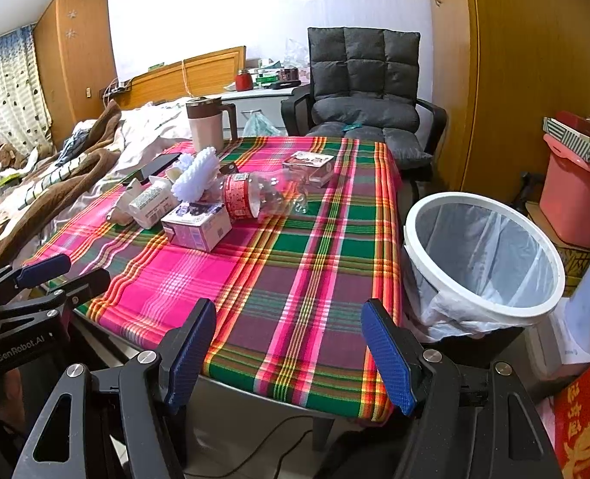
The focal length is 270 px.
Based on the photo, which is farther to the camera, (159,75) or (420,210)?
(159,75)

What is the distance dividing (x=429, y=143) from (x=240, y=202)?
61.4 cm

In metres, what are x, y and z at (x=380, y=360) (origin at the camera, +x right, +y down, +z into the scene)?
(0.032, 0.045, 0.088)

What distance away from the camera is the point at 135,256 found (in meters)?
0.227

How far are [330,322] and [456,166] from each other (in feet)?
1.651

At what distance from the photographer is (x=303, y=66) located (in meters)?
0.871

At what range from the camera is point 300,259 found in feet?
0.712

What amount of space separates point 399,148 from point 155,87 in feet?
4.221

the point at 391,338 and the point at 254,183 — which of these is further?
the point at 254,183

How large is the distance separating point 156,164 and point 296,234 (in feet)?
1.133

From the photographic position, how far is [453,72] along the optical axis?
18.27 inches

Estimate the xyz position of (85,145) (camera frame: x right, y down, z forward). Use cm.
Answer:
(-89.4, -40.8, 81.6)

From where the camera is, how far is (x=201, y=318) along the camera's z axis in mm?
93

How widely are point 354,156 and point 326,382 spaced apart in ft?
1.116

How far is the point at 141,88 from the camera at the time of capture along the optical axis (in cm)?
112.7

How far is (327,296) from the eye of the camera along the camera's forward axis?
0.611ft

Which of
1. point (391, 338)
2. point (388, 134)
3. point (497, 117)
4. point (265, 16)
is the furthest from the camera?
point (265, 16)

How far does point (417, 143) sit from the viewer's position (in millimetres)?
565

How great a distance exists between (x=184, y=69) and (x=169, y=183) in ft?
3.765

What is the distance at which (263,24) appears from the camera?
2.790 feet

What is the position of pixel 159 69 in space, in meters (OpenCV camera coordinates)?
(-0.703, -0.900, 1.043)

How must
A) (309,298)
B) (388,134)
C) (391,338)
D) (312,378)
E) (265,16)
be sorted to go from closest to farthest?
(391,338) → (312,378) → (309,298) → (388,134) → (265,16)

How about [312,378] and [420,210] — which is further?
[420,210]
